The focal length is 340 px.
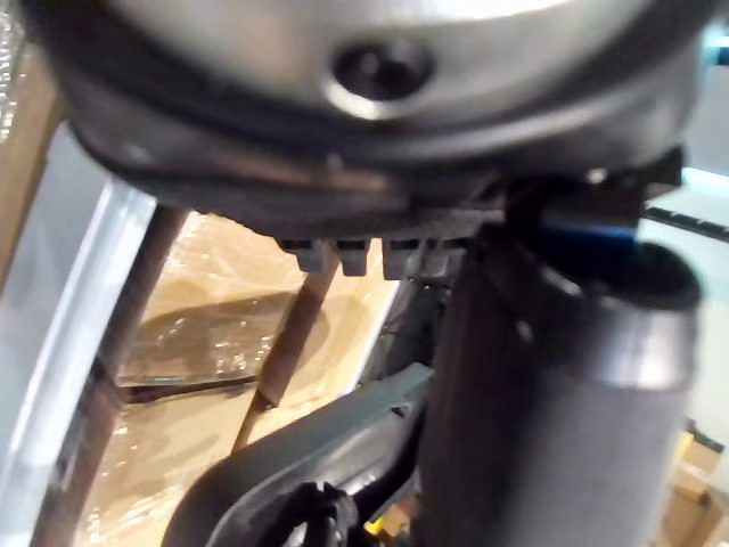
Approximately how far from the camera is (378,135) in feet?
0.151

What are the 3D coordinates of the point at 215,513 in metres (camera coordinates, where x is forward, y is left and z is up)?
(0.081, 0.039, -0.052)

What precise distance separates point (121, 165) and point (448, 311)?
5.9 cm

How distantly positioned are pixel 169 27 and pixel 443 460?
0.249 feet

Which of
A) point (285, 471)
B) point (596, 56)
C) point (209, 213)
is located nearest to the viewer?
point (596, 56)

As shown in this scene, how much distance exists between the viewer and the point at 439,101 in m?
0.044

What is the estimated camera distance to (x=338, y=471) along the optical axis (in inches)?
3.80

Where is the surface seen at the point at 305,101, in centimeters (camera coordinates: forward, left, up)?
(4.4, 0.9, 2.5)

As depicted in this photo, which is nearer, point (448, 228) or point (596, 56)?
point (596, 56)

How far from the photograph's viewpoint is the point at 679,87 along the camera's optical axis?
0.135 feet

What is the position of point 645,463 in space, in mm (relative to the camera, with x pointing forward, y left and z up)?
(45, -35, -22)

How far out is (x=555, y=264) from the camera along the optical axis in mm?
46

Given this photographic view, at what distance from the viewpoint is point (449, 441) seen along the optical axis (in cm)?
6.1

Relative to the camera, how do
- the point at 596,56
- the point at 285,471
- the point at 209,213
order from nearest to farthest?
1. the point at 596,56
2. the point at 209,213
3. the point at 285,471

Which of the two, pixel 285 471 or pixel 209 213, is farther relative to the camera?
pixel 285 471

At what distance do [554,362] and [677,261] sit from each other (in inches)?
1.00

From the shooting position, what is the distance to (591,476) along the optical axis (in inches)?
1.78

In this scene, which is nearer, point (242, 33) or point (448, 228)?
point (242, 33)

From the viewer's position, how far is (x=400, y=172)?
0.050 meters

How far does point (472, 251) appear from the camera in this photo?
0.060 metres

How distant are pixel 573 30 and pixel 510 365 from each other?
42 millimetres

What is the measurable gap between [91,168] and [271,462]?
21.6 cm

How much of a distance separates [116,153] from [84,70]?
0.036 feet
